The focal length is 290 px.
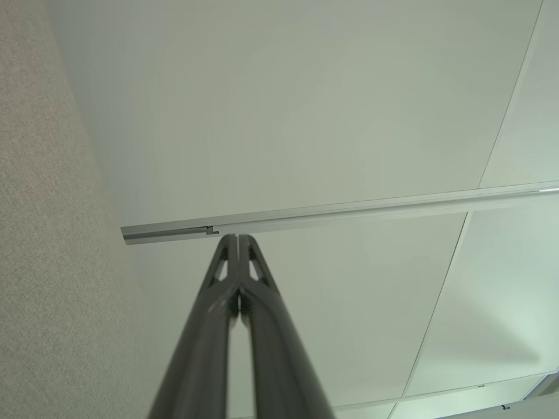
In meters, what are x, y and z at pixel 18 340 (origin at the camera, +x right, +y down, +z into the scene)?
(-0.179, 0.091, 0.171)

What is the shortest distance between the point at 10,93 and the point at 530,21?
73.1cm

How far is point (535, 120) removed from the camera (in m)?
0.59

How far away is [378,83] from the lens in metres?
0.51

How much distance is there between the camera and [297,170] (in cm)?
58.5

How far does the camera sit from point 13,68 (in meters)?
0.19

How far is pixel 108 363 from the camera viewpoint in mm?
300

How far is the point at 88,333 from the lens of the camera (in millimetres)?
262

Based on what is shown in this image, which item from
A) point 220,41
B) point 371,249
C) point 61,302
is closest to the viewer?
point 61,302

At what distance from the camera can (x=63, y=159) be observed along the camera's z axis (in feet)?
0.83

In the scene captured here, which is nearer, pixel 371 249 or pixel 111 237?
pixel 111 237

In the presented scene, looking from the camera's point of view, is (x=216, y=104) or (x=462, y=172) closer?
(x=216, y=104)

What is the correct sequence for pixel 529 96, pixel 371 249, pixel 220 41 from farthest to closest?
pixel 371 249 > pixel 529 96 > pixel 220 41

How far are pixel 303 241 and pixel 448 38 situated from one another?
18.48 inches

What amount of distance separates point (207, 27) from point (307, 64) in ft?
0.58

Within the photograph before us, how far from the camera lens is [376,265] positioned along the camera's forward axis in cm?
74.4

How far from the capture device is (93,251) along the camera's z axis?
0.966 ft

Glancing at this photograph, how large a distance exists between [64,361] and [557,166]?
91.7 centimetres

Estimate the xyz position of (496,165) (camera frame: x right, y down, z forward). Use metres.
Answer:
(0.444, -0.091, 0.630)

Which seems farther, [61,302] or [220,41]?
[220,41]

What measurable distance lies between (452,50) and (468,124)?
5.71 inches

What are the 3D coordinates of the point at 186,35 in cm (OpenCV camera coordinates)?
(-15.2, -28.5, 43.9)

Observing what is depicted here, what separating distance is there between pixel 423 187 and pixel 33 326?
2.201ft
